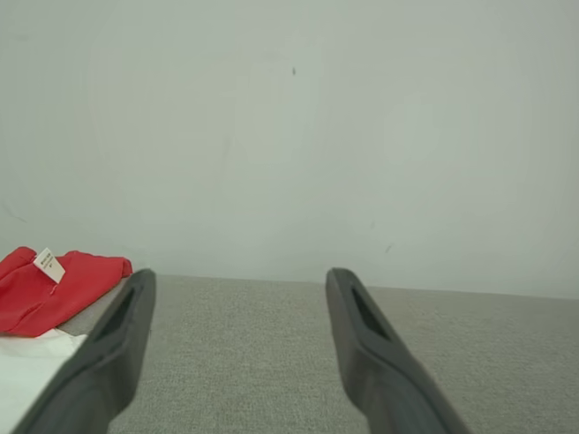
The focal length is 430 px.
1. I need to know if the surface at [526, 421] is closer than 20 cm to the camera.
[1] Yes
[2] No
2
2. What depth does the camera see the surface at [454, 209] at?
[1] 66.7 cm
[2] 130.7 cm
1
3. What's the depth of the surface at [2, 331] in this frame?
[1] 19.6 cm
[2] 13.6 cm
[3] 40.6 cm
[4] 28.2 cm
4
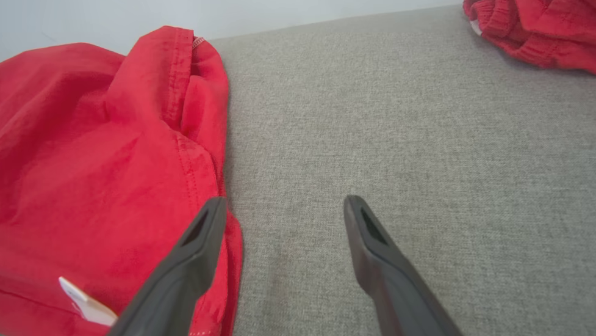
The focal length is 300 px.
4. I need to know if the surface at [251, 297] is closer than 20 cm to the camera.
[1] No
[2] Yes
2
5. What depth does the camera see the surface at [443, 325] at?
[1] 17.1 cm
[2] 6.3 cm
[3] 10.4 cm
2
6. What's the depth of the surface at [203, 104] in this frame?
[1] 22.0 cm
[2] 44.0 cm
1
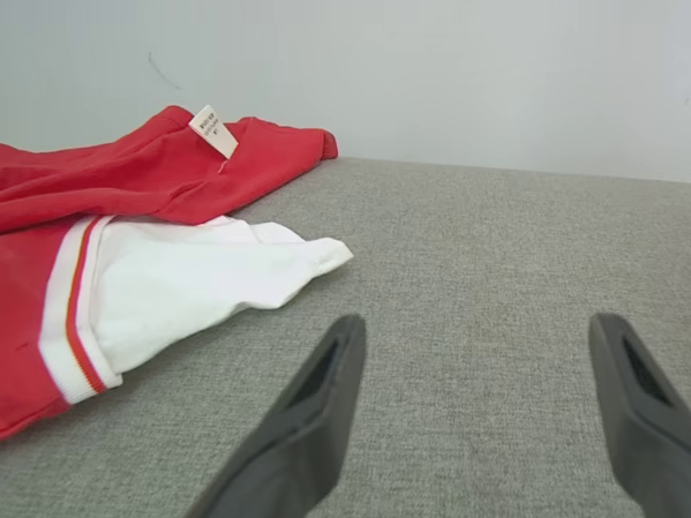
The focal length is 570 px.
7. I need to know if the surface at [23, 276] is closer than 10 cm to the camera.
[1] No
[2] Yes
1
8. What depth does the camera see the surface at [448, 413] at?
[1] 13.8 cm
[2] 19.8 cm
2
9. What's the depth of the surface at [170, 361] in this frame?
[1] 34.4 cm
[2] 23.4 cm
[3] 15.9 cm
2
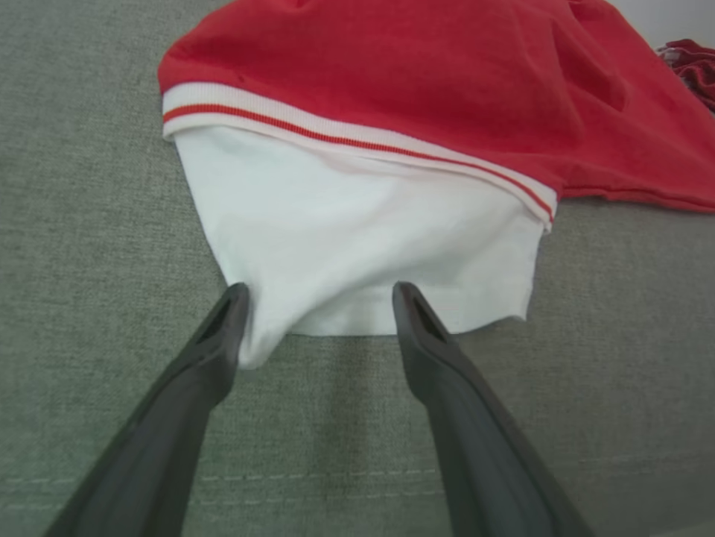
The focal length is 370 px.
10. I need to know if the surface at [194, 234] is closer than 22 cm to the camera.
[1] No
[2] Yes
2
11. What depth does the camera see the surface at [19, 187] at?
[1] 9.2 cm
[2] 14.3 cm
1
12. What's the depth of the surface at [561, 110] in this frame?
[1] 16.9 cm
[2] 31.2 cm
1
